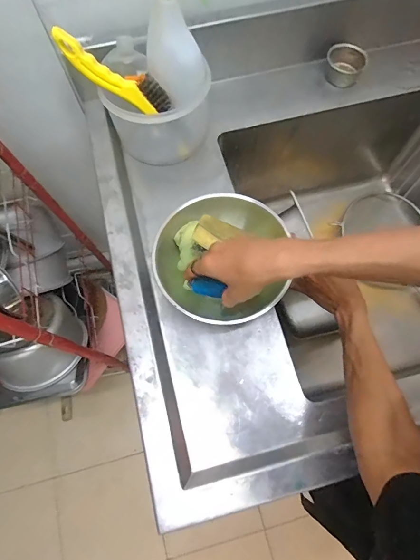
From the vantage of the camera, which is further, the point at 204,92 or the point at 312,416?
the point at 204,92

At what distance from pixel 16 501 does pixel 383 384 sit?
155.3 cm

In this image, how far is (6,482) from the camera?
135.4 centimetres

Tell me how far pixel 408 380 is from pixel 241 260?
34.2 centimetres

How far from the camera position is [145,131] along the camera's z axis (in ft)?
1.969

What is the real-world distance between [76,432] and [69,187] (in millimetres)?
867

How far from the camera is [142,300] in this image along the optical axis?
20.28 inches

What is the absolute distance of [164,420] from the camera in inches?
17.93

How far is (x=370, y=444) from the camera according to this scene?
0.319 meters

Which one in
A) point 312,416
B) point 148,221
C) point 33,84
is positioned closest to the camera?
point 312,416

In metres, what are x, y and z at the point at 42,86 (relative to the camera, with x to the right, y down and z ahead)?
(-0.356, -0.412, 0.723)

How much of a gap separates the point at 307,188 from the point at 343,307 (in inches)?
22.61

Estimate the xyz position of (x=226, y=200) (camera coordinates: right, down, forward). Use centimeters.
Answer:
(2.6, -12.1, 51.8)

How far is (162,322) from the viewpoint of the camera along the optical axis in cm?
51.8

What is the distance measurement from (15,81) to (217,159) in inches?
18.31

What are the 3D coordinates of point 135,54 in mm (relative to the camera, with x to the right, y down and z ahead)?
(-123, -373, 562)

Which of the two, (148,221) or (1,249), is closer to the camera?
(148,221)

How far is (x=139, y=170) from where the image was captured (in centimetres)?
60.8

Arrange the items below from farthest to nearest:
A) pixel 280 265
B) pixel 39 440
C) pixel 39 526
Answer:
1. pixel 39 440
2. pixel 39 526
3. pixel 280 265

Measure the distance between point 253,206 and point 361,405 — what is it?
30.4 centimetres

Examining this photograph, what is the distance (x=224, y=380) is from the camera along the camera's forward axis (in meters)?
0.490

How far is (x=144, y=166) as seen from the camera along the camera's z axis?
2.002 feet

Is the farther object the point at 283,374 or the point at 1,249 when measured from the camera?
the point at 1,249
